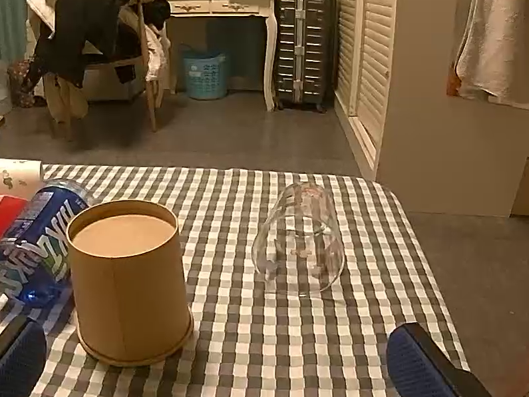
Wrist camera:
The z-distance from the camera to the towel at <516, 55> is 99.2 cm.
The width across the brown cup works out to 7.2 cm.
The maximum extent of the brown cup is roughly 11.5 cm.
